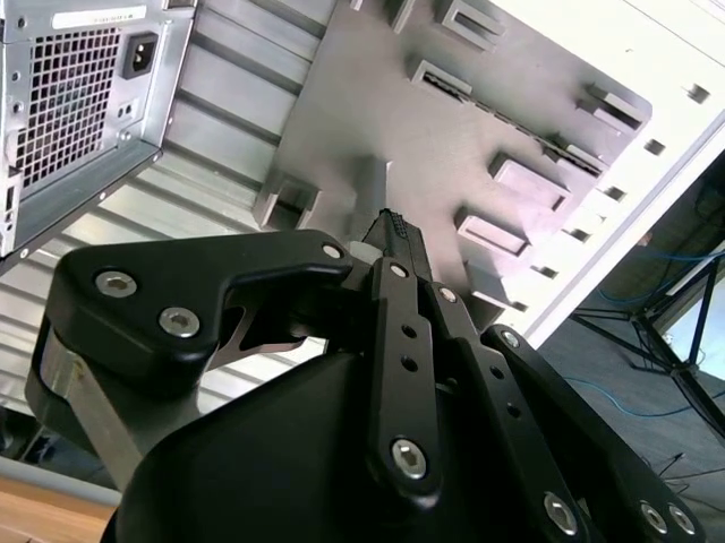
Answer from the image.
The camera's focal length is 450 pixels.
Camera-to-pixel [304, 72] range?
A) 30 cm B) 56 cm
A) 30 cm
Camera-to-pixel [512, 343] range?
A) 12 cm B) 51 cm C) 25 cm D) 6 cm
A) 12 cm
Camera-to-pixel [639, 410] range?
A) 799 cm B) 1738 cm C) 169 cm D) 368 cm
C) 169 cm
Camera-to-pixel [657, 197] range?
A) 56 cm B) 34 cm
B) 34 cm
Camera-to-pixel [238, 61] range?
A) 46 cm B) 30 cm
B) 30 cm
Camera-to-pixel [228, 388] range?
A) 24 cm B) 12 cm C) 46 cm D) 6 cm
C) 46 cm
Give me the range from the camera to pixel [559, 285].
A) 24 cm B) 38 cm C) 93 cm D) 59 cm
B) 38 cm
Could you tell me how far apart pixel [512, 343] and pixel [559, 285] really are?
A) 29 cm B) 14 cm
A) 29 cm
